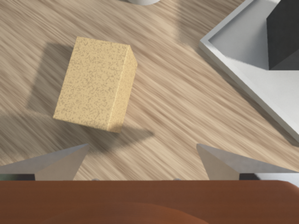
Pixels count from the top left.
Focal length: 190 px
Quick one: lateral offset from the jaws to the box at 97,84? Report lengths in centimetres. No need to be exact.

It's 4 cm left.

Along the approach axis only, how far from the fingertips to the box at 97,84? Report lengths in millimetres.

17 mm along the approach axis.

